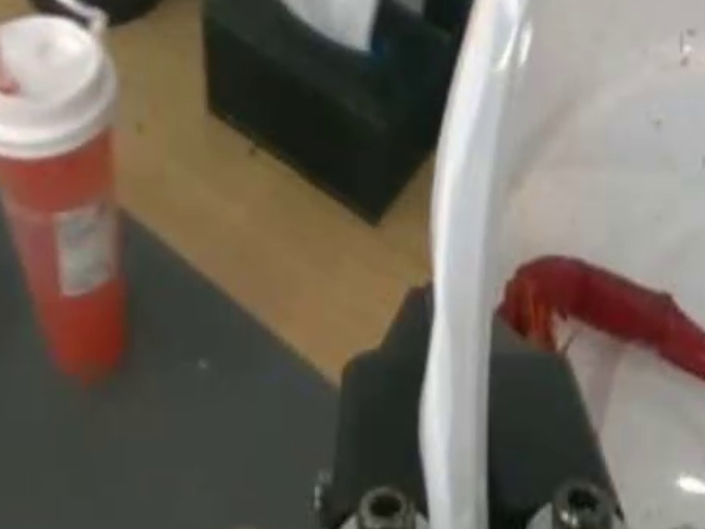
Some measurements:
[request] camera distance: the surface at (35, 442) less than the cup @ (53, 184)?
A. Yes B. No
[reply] B
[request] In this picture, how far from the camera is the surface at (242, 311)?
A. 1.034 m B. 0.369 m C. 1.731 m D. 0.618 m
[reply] D
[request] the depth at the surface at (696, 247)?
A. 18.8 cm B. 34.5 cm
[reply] A
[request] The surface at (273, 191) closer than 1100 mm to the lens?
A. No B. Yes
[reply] B
